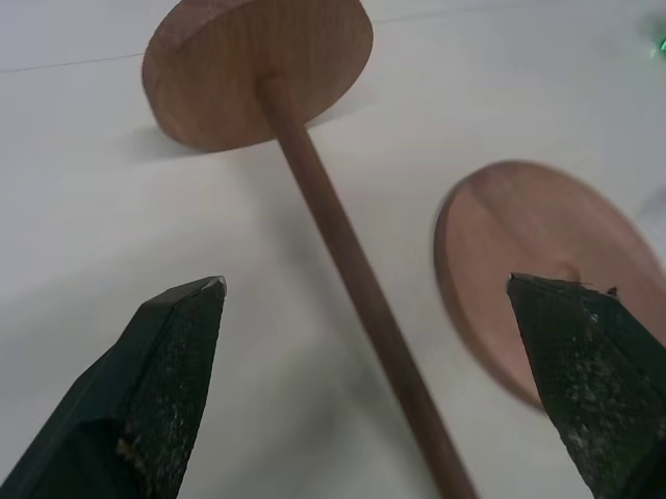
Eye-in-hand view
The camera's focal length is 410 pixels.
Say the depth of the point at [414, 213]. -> Estimated at 0.209 m.
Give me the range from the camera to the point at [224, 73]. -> 0.150 m, roughly.
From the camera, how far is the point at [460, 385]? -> 0.173 m or so.
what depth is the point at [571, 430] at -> The depth is 0.077 m.
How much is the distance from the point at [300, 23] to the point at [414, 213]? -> It comes to 0.104 m.
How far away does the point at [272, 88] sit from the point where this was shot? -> The depth is 0.159 m.
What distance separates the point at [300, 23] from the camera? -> Approximately 0.145 m.
